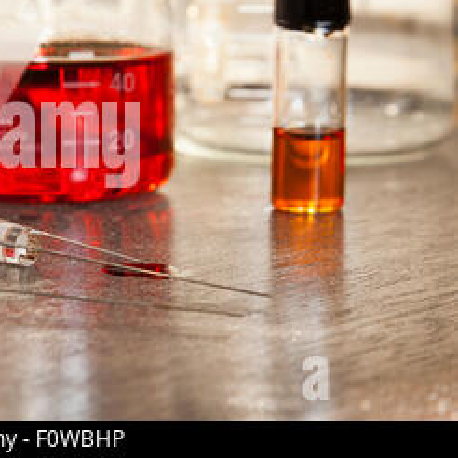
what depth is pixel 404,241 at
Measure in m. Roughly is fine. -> 0.41 m
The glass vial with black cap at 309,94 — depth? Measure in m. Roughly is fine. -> 0.44 m
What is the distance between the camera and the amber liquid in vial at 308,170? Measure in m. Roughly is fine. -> 0.43 m
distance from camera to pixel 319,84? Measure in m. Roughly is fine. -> 0.44 m
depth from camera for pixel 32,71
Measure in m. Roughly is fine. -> 0.42 m
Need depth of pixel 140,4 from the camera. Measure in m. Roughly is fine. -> 0.44 m
